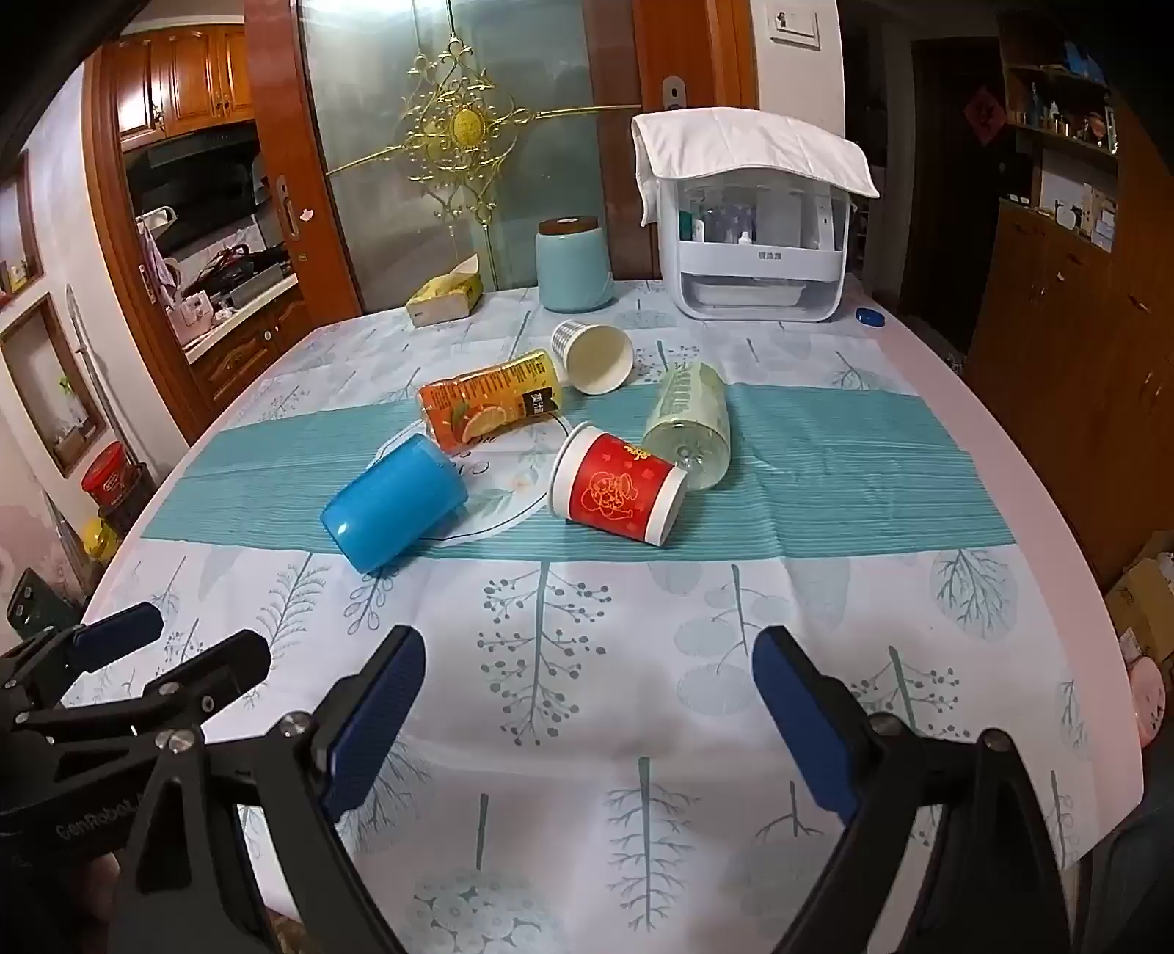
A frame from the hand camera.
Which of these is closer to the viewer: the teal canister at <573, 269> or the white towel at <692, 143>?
The white towel is nearer.
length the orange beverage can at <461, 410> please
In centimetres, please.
12.1cm or so.
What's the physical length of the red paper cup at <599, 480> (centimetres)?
Around 8.3cm long.
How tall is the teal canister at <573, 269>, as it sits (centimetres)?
It's 12.5cm tall.
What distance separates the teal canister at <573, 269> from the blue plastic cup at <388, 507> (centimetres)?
Close to 44.3cm.
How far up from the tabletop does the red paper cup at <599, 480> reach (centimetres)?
Its top is 6.4cm up.
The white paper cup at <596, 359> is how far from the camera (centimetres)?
I'd estimate 43.1cm.
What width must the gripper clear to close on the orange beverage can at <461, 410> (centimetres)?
Around 5.5cm, I'd say.
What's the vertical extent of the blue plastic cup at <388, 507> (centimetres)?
It's 5.8cm tall.
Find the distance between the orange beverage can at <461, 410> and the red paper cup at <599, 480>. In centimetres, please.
It comes to 16.1cm.
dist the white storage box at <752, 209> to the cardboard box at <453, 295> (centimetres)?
Approximately 45.4cm.
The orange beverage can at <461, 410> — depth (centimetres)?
36.7cm, roughly.
